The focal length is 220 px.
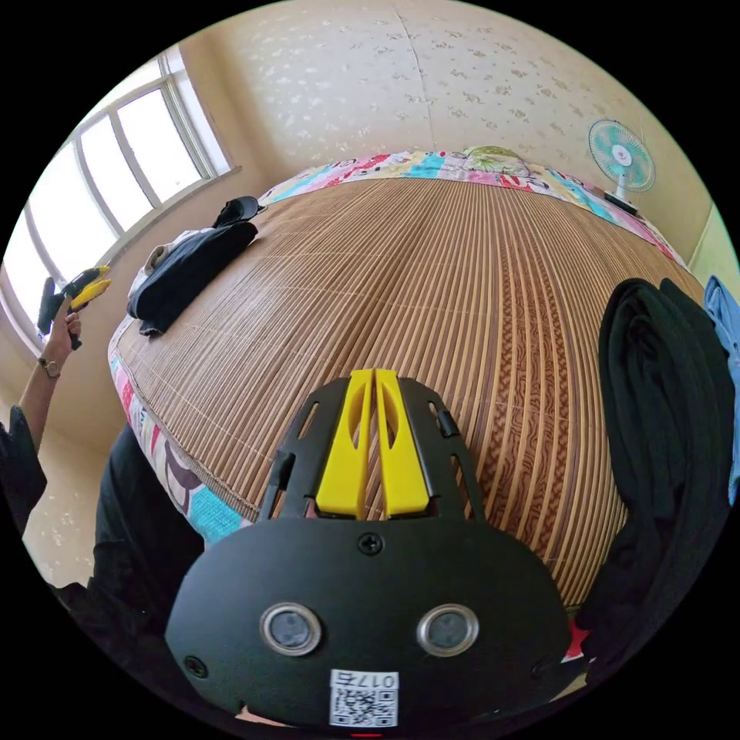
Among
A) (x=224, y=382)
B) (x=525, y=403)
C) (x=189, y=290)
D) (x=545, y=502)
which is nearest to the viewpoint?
(x=545, y=502)

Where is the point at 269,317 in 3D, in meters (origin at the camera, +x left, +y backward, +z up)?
(0.131, -0.258, 0.077)

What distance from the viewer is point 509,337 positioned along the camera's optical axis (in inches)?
7.17

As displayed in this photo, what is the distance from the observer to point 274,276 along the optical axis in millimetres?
318

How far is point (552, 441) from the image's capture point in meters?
0.13

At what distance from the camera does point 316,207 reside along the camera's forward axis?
0.51m

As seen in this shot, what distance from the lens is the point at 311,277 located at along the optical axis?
29.2cm

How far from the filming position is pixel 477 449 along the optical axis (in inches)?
5.50

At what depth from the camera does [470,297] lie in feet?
0.71

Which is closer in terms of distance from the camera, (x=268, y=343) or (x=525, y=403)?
(x=525, y=403)

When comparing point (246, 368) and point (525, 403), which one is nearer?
point (525, 403)

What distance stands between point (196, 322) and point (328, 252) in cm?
27.1

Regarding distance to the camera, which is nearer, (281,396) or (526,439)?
(526,439)

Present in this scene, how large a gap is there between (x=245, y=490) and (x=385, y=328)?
0.20 meters

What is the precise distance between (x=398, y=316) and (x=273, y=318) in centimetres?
15.8

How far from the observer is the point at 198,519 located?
0.14 m

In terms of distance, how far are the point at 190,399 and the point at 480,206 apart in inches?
24.80

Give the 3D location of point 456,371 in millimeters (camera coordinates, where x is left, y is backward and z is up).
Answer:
(-73, -176, 6)

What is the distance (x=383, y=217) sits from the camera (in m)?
0.38

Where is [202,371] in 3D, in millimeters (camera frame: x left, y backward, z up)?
(220, -234, 8)

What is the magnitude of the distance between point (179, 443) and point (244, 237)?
0.52m

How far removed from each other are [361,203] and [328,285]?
1.228 ft

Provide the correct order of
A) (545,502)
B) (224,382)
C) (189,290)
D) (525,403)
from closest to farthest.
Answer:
(545,502), (525,403), (224,382), (189,290)
